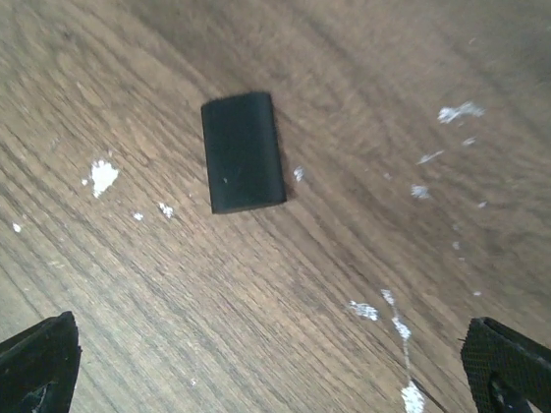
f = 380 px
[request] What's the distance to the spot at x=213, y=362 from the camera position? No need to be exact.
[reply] Maybe 0.20m.
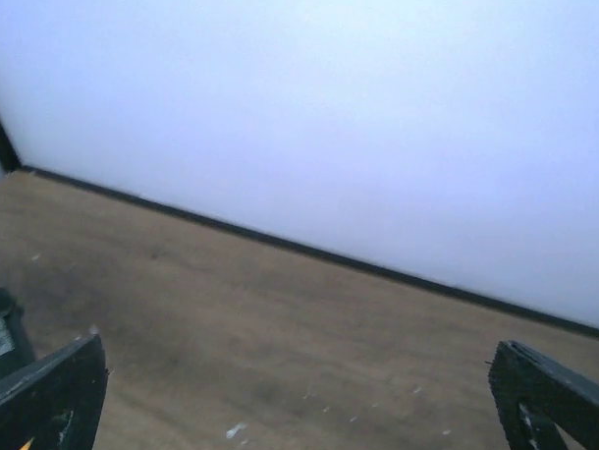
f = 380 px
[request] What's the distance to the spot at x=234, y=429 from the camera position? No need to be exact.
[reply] Maybe 0.43m.
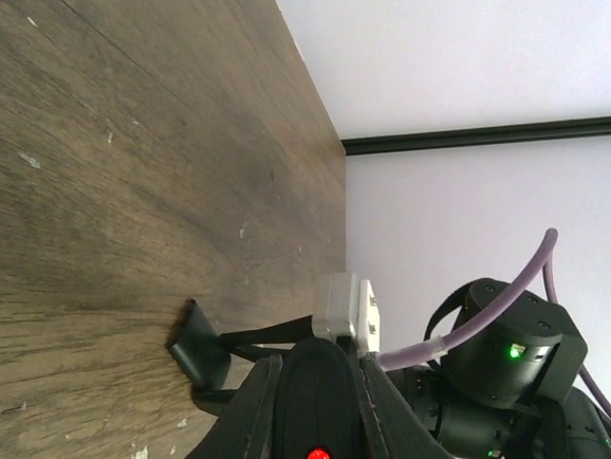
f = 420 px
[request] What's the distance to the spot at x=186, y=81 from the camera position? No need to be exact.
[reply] Maybe 0.29m.
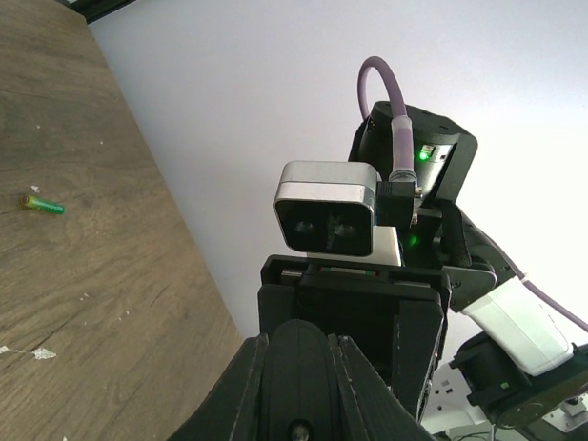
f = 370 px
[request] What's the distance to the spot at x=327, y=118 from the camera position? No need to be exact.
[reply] Maybe 0.71m.
